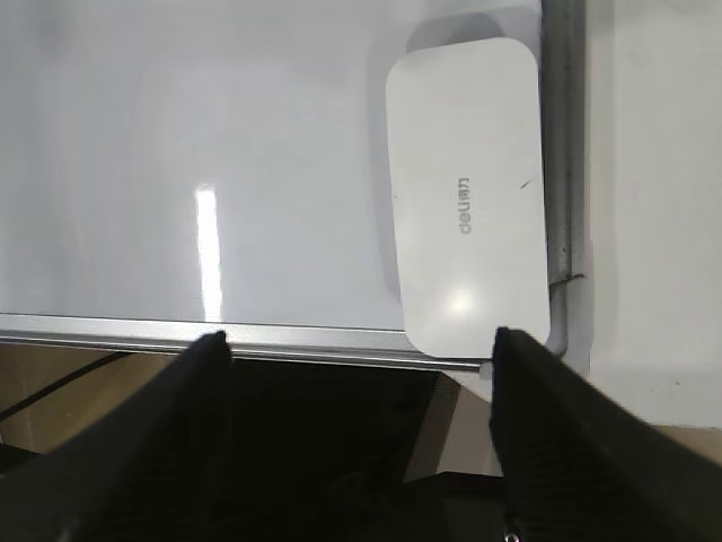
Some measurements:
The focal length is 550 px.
Verify: TCP axis passes within 0.02 metres of the eraser located at (468, 192).
No
Would a 0.05 metres advance of the TCP along its approach vector fall short of the eraser located at (468, 192)?
Yes
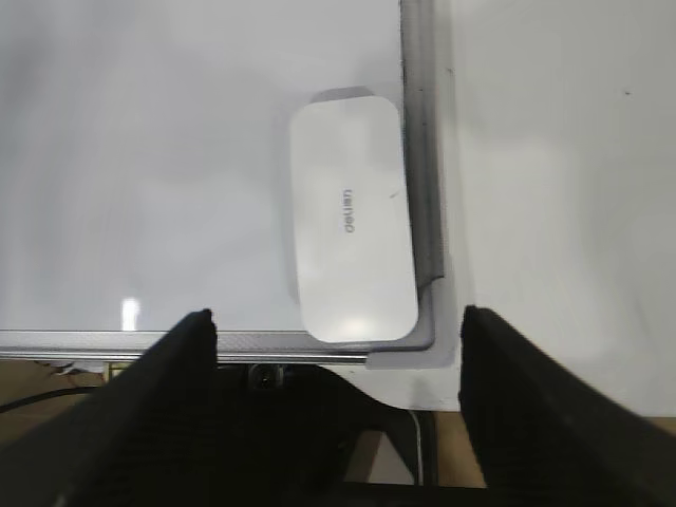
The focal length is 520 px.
Would a 0.08 metres advance of the TCP along its approach vector fall short of the eraser located at (352, 220)?
Yes
